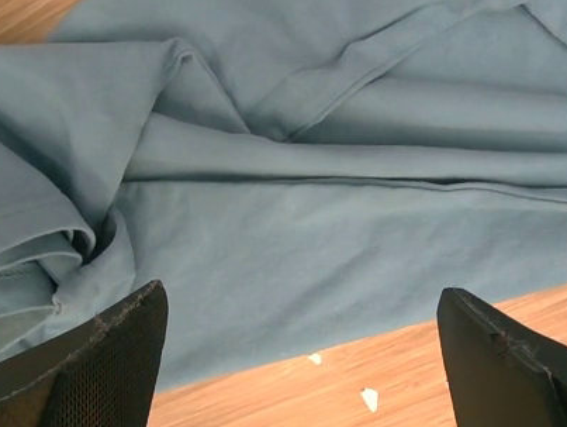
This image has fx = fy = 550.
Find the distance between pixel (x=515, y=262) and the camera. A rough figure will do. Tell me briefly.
I'd estimate 284 millimetres.
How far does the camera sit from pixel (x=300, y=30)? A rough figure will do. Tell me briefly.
Maybe 266 millimetres.
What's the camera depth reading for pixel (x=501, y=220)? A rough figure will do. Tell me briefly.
Depth: 279 millimetres.
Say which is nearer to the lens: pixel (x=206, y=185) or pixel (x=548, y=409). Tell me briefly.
Pixel (x=548, y=409), by the look of it.
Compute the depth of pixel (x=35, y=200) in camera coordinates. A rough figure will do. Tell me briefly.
It's roughly 242 millimetres from the lens.
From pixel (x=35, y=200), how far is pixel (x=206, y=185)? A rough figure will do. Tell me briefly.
Looks like 83 millimetres.
